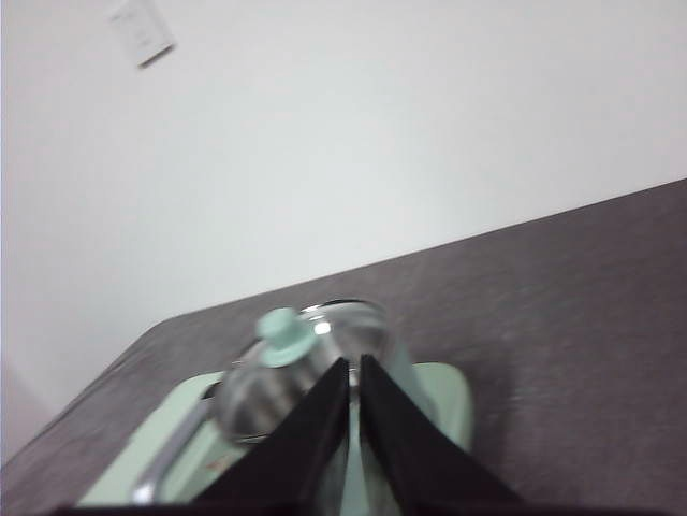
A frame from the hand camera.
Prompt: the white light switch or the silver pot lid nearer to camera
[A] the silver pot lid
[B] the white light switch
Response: A

